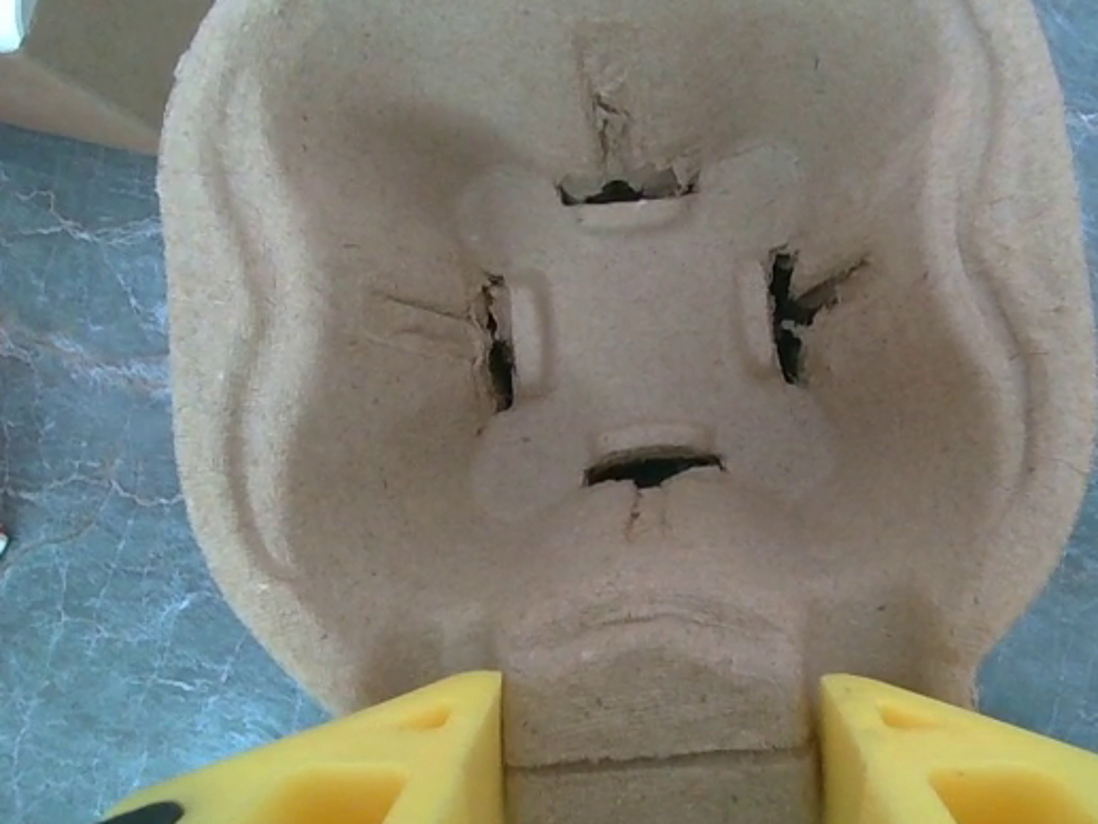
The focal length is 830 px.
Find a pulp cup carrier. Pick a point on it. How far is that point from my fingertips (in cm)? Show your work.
Where the fingertips would meet: at (668, 713), depth ≈ 9.3 cm
Pulp cup carrier: at (636, 323), depth ≈ 13.0 cm
Forward = object depth − fingertip depth = 13.0 − 9.3 = 3.7 cm
Right of the fingertips ≈ -0.5 cm
Down from the fingertips ≈ -4.7 cm
Total distance = √(forward² + right² + down²) = √(3.7² + (-0.5)² + (-4.7)²) = 6.0 cm
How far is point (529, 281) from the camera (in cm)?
13.0
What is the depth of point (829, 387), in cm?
12.2
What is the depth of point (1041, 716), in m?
0.191
